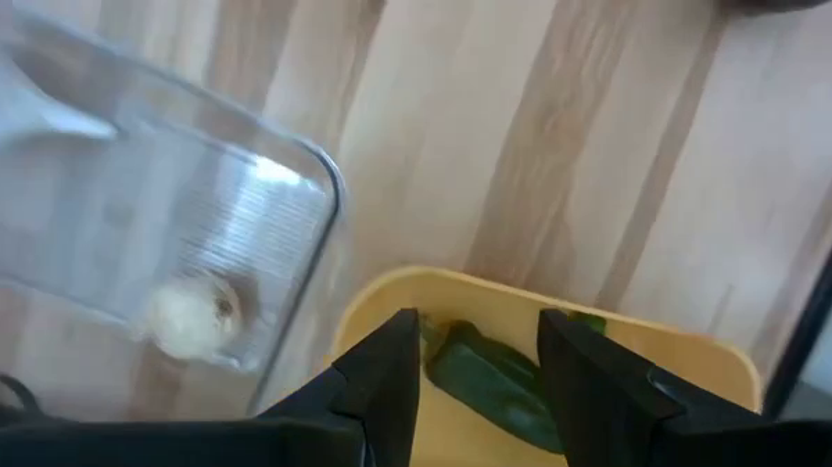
### What is the depth gap between the gripper fingertips and the yellow bin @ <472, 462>, along the approach direction only?
A: 4.9 in B: 10.6 in C: 7.2 in D: 15.7 in
A

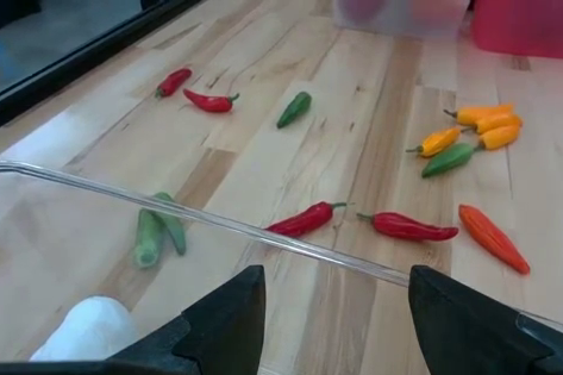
### What is the depth gap between the gripper fingertips and the red chilli @ <395, 225>, along the approach direction only?
A: 5.7 in B: 11.8 in C: 24.5 in
A

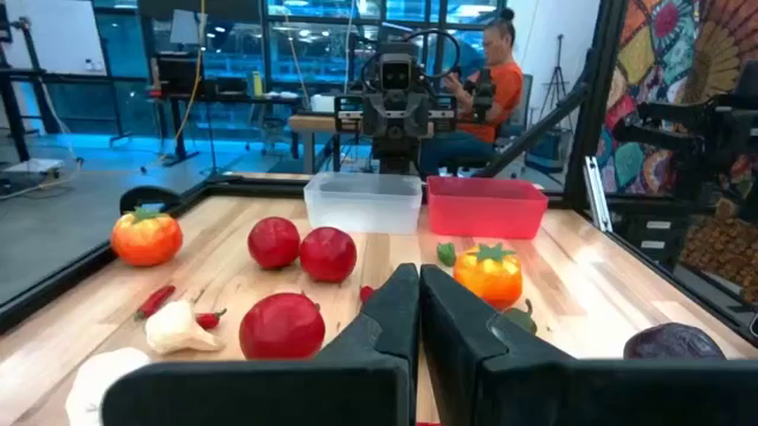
### What is the depth gap between the gripper fingertips and the garlic @ <174, 331>, along the approach direction only?
A: 7.0 in B: 2.1 in C: 12.6 in D: 3.9 in
A

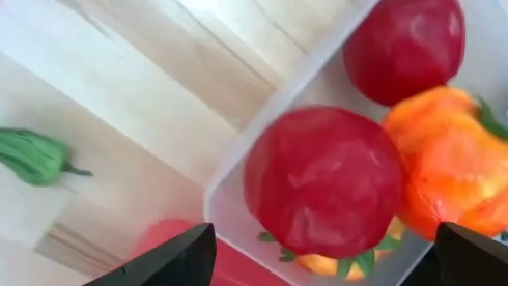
### What is the depth gap between the gripper fingertips and the red tomato @ <402, 53>, along the approach direction only?
A: 1.9 in B: 6.3 in C: 3.4 in D: 11.7 in
C

